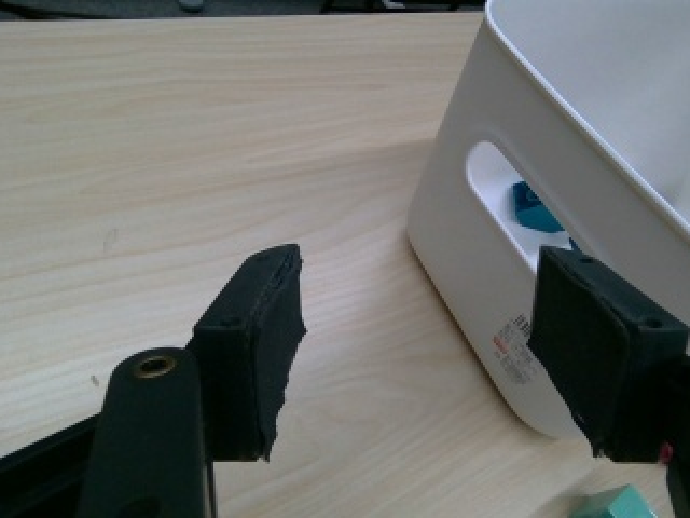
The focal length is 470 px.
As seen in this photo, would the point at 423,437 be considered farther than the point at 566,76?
No

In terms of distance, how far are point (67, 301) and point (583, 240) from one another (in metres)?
0.238

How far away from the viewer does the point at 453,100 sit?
21.5cm

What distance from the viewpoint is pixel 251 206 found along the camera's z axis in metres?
0.297

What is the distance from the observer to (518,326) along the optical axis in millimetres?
210

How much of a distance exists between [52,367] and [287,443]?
112mm

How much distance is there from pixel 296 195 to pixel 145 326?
122 mm

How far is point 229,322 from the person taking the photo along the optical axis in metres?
0.069

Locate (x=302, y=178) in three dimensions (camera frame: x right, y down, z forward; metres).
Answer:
(-0.028, -0.055, 0.319)

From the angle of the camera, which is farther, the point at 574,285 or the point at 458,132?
the point at 458,132

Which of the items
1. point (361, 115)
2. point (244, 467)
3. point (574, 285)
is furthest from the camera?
point (361, 115)

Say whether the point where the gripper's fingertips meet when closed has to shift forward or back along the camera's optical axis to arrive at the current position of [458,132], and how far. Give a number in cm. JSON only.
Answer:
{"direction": "forward", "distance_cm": 10.5}

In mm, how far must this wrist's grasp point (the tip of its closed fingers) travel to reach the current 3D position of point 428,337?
159

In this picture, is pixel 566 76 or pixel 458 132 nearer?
pixel 458 132

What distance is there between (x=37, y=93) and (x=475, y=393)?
333 mm

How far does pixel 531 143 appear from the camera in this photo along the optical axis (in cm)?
17.6

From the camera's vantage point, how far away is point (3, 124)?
0.300m

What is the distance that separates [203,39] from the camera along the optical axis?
0.389 meters

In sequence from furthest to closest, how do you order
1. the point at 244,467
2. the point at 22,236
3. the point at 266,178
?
the point at 266,178
the point at 22,236
the point at 244,467

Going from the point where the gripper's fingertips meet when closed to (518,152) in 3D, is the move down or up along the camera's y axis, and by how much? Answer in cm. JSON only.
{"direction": "up", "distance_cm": 5.0}

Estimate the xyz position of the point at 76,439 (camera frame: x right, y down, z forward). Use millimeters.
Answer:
(-36, 24, 65)

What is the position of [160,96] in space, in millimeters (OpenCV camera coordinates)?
(-129, -115, 340)

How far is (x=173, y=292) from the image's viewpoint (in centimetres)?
25.3

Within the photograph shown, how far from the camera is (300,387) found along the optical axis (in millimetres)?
235

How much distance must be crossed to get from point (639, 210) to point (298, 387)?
169mm

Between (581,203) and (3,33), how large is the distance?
399 millimetres

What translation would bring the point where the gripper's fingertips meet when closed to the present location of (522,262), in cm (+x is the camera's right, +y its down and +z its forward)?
(5.8, -0.6, 8.3)
